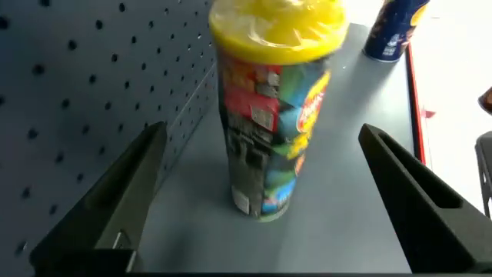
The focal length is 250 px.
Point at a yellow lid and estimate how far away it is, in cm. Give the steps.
Location: (272, 31)
Endpoints: (212, 32), (346, 32)
Size in pixels = 346 - 212 = 134 px
True size: about 6.3 cm
Depth = focal length * true size / size in pixels = 250 * 6.3 / 134 = 11.8 cm
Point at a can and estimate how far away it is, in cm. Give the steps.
Location: (400, 11)
Endpoints: (377, 18), (412, 35)
Size in pixels = sqrt((412 - 377)^2 + (35 - 18)^2) = 39 px
True size: about 6.4 cm
Depth = focal length * true size / size in pixels = 250 * 6.4 / 39 = 41.0 cm
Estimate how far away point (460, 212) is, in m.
0.08
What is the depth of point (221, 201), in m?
0.29
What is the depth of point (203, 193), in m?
0.29
